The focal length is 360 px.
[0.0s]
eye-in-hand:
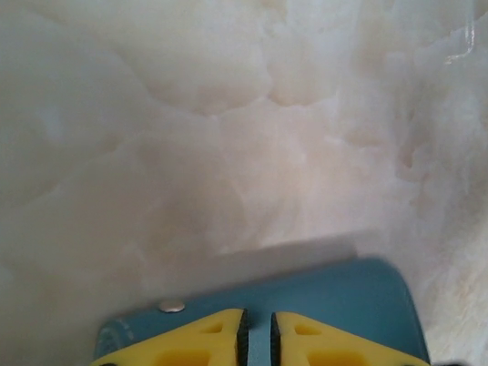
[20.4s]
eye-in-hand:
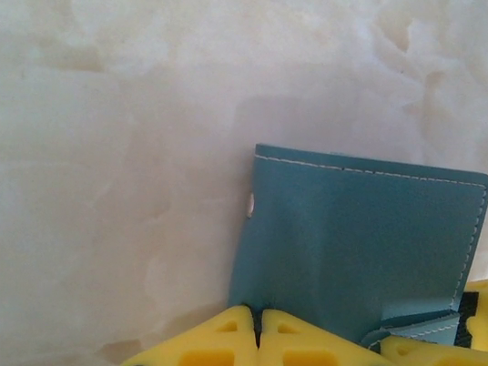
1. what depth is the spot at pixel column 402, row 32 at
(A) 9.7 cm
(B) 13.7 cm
A
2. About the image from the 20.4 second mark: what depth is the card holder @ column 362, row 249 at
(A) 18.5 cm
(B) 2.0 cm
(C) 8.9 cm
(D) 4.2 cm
C
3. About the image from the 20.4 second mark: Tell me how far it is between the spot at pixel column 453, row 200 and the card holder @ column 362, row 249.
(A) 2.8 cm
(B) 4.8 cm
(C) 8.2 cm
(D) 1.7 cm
A
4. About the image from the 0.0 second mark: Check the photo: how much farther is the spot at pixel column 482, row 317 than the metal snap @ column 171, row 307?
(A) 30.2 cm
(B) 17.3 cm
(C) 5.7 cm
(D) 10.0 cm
B
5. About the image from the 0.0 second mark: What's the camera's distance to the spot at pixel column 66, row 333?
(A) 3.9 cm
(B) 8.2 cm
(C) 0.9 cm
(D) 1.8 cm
B
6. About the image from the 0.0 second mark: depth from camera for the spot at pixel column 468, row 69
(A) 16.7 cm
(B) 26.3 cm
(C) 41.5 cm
A
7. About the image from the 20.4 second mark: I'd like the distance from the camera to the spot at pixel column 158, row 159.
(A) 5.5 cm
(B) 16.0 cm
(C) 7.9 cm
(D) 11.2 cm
C
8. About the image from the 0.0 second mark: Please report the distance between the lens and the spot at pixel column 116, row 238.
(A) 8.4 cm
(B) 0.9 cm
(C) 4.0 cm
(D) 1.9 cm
A
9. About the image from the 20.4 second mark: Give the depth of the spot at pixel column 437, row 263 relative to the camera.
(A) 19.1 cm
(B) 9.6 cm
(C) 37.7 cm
B
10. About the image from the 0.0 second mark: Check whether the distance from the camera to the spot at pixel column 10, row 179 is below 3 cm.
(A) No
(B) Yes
A
